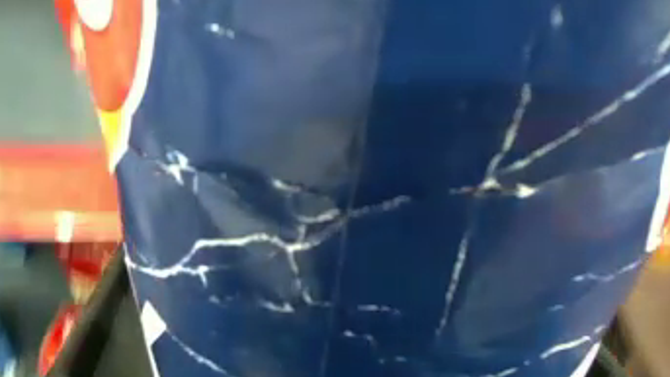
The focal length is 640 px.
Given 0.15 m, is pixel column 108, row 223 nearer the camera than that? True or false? false
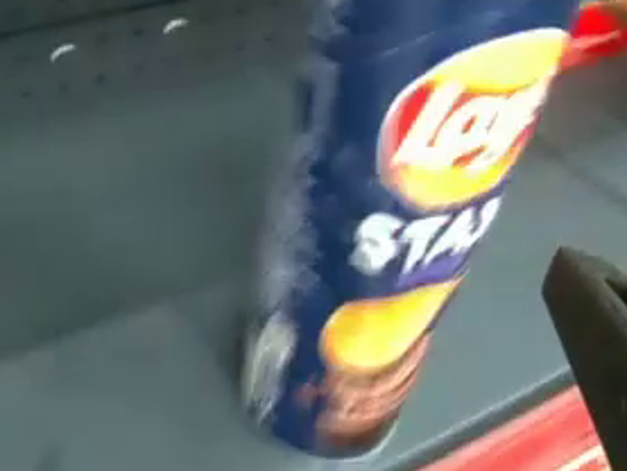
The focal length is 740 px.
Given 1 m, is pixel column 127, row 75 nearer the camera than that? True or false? true
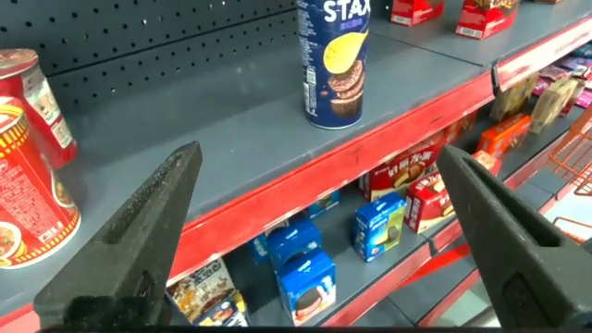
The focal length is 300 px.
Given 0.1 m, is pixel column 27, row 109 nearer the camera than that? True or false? false
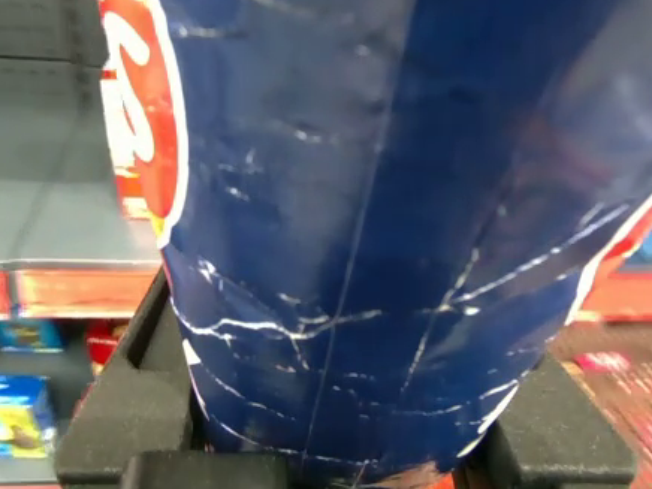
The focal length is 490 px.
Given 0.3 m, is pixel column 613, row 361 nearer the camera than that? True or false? false
